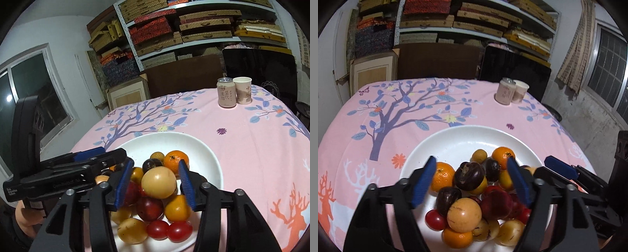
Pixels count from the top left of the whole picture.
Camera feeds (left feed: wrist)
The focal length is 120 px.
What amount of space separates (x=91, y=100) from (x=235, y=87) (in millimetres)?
1583

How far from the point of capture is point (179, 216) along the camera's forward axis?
119 mm

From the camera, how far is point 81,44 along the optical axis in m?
1.085

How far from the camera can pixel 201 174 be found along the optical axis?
18.3cm

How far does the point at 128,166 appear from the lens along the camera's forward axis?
0.106 meters

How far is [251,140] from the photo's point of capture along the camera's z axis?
0.661 feet

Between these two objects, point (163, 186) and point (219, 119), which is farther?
point (219, 119)

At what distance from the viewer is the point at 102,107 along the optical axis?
156.5 cm

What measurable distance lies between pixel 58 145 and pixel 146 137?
4.182 feet

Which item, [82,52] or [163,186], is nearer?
[163,186]

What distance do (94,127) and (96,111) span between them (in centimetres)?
105.5

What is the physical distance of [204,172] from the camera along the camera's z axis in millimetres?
179

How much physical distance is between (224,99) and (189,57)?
3.300 feet

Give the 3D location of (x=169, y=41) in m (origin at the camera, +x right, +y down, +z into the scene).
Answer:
(0.143, -0.926, 0.966)

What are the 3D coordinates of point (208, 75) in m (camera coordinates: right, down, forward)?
(0.528, -0.576, 1.031)

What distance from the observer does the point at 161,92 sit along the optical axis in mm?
1299

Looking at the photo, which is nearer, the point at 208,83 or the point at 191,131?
the point at 191,131
